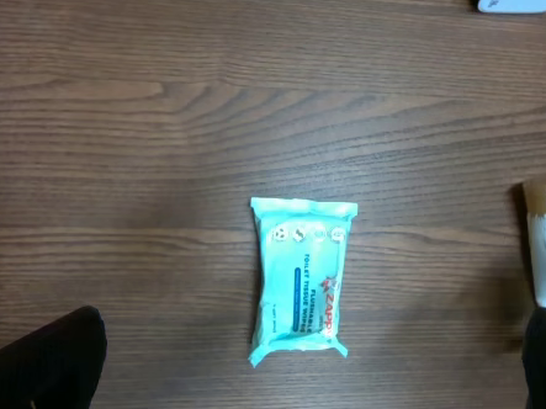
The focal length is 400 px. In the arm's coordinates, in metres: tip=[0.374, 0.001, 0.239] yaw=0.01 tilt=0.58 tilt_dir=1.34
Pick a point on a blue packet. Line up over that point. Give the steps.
Blue packet: pixel (301, 224)
Where the gripper would land: (262, 261)
Offset right in the image ≈ 0.029 m
Offset up in the image ≈ 0.030 m
Image right, in the arm's axes = (cos(yaw), sin(yaw)) = (cos(0.01), sin(0.01)) = (1.000, 0.010)
Image up, in the arm's axes = (-sin(yaw), cos(yaw)) = (-0.010, 1.000)
Move = offset right · image right + offset up · image up = 0.029 · (1.000, 0.010) + 0.030 · (-0.010, 1.000) = (0.029, 0.030) m
Target = tip + move = (0.374, 0.001) + (0.029, 0.030) = (0.403, 0.031) m
Distance to move = √(0.029² + 0.030²) = 0.042 m
Lined up before the move (within 0.02 m)? 0.042 ≥ 0.02, so no
